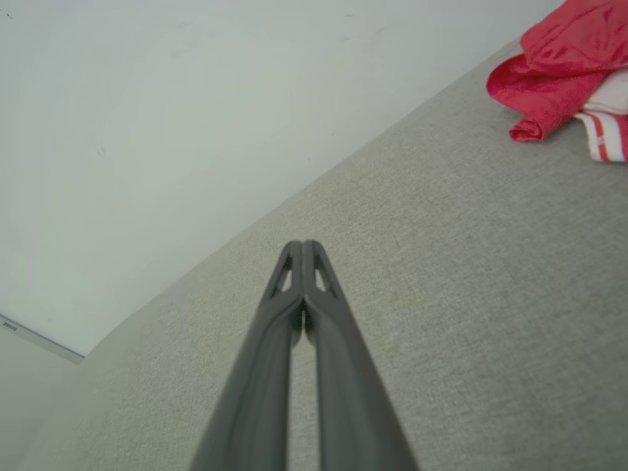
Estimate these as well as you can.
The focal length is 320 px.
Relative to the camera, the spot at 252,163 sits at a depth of 64.4 cm.
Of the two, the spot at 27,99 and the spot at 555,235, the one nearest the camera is the spot at 555,235.
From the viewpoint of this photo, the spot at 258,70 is 55.1 cm away.
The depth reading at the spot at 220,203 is 69.4 cm.
